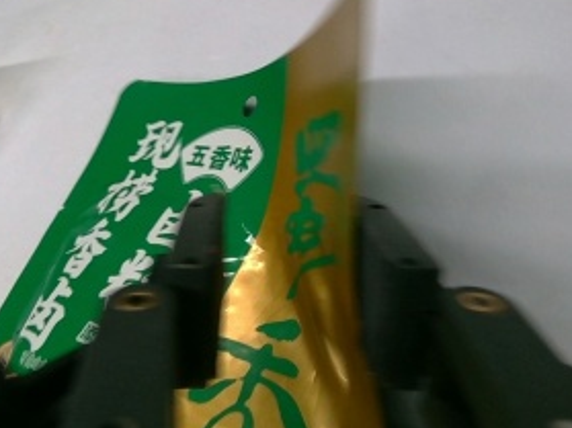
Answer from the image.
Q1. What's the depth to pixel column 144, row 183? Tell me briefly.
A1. Roughly 175 millimetres.

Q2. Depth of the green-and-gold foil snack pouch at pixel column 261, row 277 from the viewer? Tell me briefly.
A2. Depth: 104 millimetres.

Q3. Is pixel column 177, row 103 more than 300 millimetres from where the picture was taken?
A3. no

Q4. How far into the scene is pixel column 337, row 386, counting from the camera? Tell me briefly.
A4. 82 millimetres.

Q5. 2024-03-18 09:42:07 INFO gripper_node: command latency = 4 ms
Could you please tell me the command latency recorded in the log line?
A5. The recorded command latency is 4 ms.

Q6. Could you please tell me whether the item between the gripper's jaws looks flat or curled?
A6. It looks curled, with its right side bending upward.

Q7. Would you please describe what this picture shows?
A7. A green and gold packet with Chinese writing sits between the dark jaws of a gripper, against a plain whitish surface.

